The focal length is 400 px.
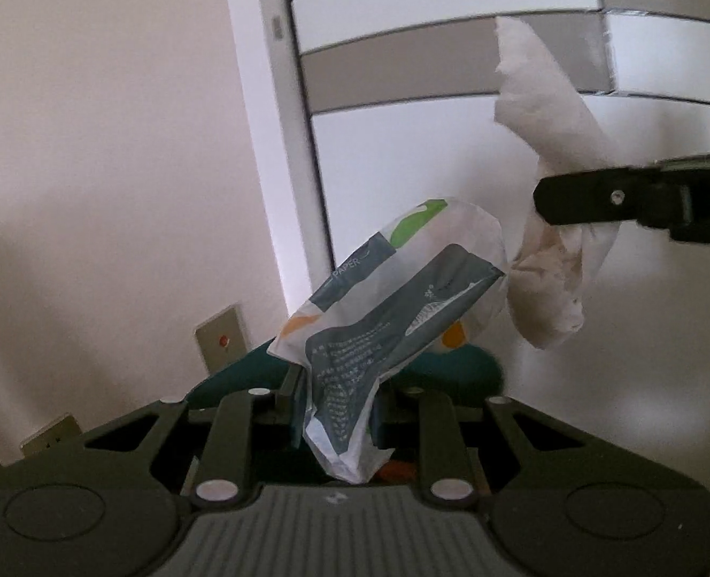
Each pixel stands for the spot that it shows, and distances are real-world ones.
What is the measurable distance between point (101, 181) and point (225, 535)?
1.750 feet

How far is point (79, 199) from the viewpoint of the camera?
1.366 feet

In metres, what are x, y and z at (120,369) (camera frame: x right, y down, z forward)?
(-0.343, 0.122, 0.498)

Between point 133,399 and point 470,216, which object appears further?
point 133,399

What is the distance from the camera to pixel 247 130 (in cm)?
60.6

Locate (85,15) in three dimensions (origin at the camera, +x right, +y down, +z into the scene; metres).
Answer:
(-0.367, -0.369, 0.343)

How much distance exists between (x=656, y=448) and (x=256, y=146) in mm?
850

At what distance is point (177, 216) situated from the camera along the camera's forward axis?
1.781ft

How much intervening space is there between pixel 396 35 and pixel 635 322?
516mm

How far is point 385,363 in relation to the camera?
4.30 inches

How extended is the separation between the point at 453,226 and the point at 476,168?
426 mm

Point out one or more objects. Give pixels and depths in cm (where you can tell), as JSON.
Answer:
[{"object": "white sliding door", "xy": [447, 1], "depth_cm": 40.4}, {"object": "plain cream wall", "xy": [72, 135], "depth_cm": 38.8}, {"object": "metal wall plate", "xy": [221, 343], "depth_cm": 64.7}, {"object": "crumpled printed wrapper", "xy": [383, 306], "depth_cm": 11.6}, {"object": "socket", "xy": [52, 435]}]

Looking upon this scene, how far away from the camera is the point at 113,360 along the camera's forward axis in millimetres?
489

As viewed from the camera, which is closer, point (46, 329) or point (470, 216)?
point (470, 216)

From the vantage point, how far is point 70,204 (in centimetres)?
40.7

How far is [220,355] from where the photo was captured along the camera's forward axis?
0.648 meters

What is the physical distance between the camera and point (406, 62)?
47.8 centimetres
